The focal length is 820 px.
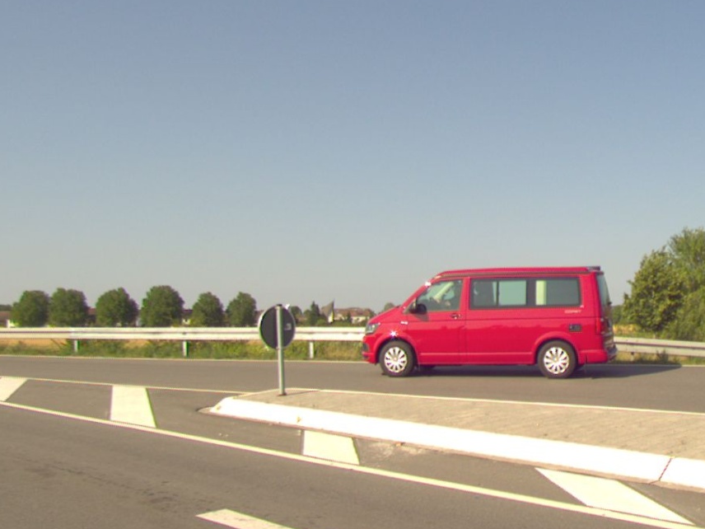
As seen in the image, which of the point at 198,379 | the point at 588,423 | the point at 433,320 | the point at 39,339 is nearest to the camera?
the point at 588,423

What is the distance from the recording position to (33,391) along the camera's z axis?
15.3 m

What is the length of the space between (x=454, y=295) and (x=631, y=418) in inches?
258

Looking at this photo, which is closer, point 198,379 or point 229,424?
point 229,424

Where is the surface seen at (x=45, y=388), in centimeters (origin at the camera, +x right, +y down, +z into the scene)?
(-540, 219, 1600)

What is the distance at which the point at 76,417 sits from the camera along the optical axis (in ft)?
38.9

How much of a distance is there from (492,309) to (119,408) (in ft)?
20.9

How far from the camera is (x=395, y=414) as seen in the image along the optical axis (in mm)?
9664

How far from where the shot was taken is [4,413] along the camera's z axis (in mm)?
12590

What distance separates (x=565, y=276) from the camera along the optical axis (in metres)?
14.1

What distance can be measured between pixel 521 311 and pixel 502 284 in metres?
0.61

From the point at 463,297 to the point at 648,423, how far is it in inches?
276

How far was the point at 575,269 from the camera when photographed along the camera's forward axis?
14142 millimetres

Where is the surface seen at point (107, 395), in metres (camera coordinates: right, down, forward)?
(-3.92, 2.11, 14.37)

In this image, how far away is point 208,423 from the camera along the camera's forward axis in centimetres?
1053

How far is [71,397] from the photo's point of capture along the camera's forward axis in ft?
46.5

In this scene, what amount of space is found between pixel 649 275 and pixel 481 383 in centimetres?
2105

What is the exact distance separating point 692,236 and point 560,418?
62.3 metres

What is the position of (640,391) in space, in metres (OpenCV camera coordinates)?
(4.42, 1.91, 12.06)

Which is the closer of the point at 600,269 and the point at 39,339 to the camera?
the point at 600,269

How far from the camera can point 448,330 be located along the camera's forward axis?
48.4ft

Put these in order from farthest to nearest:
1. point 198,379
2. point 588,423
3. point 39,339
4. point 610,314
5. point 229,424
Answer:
point 39,339
point 198,379
point 610,314
point 229,424
point 588,423

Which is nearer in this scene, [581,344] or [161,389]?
[581,344]
